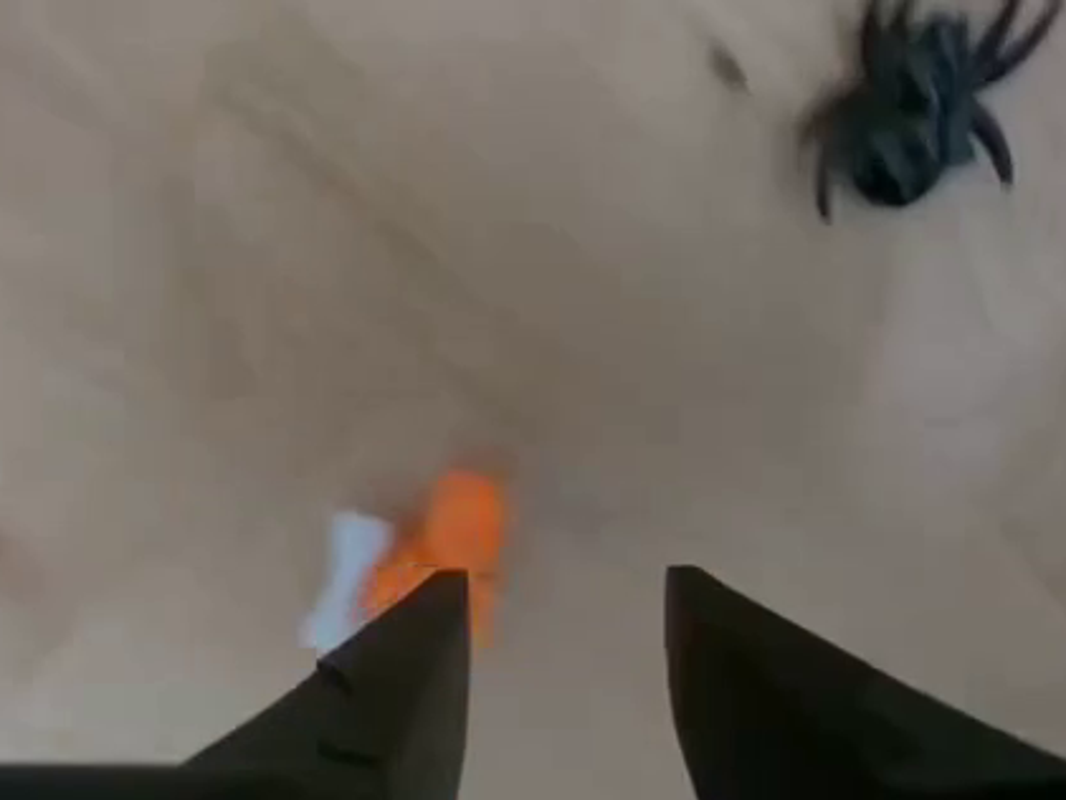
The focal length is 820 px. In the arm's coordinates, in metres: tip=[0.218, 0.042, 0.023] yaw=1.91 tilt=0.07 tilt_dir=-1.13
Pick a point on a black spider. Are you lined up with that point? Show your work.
Black spider: at (912, 115)
Going straight down, the gripper lands at: (559, 503)
Gap right in the picture ≈ 0.046 m
Gap up in the picture ≈ 0.060 m
Picture right, in the arm's axes = (cos(yaw), sin(yaw)) = (cos(1.91), sin(1.91)) = (-0.333, 0.943)
Picture up, in the arm's axes = (-sin(yaw), cos(yaw)) = (-0.943, -0.333)
Move = gap right · picture right + gap up · picture up = 0.046 · (-0.333, 0.943) + 0.060 · (-0.943, -0.333) = (-0.072, 0.023) m
New position = tip + move = (0.218, 0.042) + (-0.072, 0.023) = (0.146, 0.065) m
Length of the move = √((-0.072)² + 0.023²) = 0.076 m
Lined up (within 0.02 m)? 0.076 ≥ 0.02, so no
